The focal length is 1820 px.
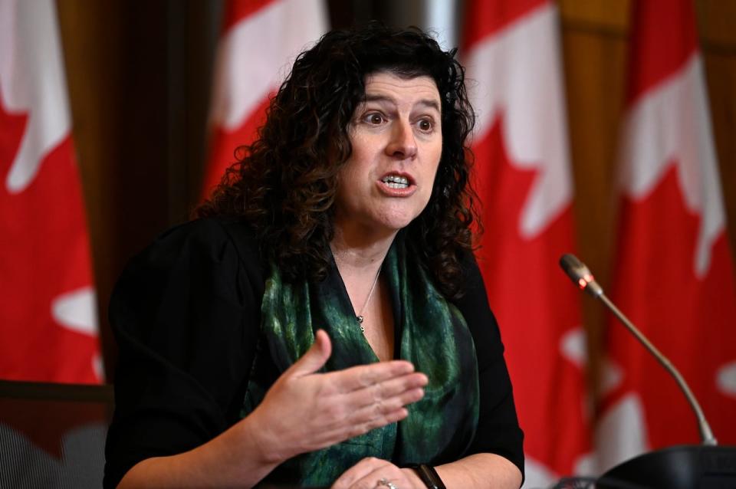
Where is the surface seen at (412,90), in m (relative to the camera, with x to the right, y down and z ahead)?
(0.08, -0.30, 3.49)

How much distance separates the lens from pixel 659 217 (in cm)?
682

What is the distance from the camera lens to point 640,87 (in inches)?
273

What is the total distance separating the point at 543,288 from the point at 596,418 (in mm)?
959

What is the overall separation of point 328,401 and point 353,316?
98 centimetres

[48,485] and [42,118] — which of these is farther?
[42,118]

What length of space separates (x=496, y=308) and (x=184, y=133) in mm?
1268

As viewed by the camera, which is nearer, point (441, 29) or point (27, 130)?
point (27, 130)

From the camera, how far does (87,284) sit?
17.0 feet

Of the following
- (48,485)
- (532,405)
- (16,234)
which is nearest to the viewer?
(48,485)

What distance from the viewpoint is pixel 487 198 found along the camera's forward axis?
6.34m

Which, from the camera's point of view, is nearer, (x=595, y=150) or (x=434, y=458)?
(x=434, y=458)

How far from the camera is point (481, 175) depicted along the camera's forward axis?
249 inches

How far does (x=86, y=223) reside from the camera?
17.5 ft

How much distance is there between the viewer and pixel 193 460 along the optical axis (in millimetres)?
2705

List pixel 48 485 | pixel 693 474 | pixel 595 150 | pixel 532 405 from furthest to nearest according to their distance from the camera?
1. pixel 595 150
2. pixel 532 405
3. pixel 48 485
4. pixel 693 474

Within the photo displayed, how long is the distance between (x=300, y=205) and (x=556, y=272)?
3141 mm

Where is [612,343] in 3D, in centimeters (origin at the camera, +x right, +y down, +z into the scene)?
(92, 37, 679)

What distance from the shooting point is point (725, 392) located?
6.97 meters

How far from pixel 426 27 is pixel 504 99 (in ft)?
1.82

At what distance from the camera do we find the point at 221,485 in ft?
8.76

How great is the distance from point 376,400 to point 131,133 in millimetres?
3874

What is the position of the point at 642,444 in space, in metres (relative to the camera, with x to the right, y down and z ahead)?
(1.02, 0.75, 6.79)
